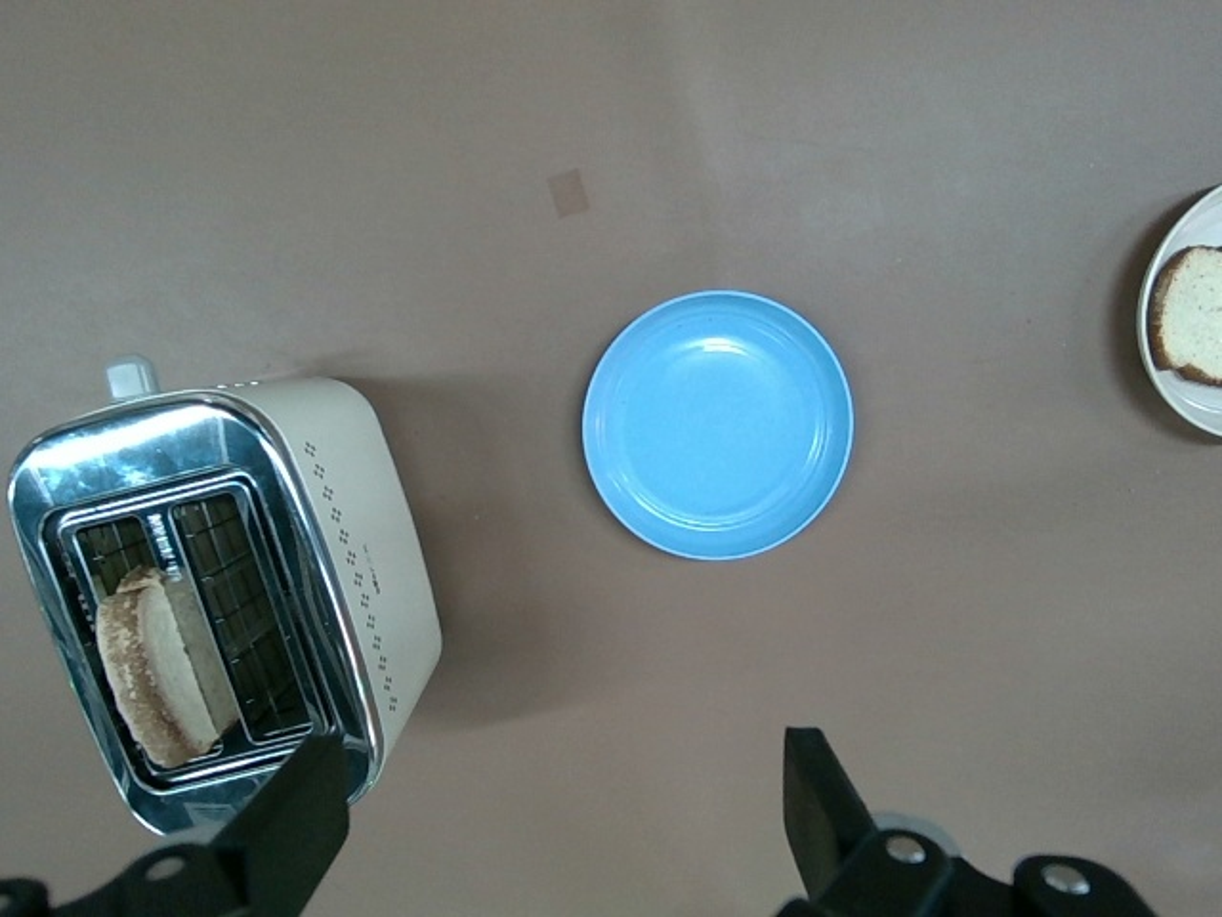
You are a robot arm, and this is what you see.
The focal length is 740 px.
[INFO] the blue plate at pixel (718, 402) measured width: 20.0 cm.
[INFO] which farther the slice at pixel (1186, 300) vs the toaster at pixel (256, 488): The slice.
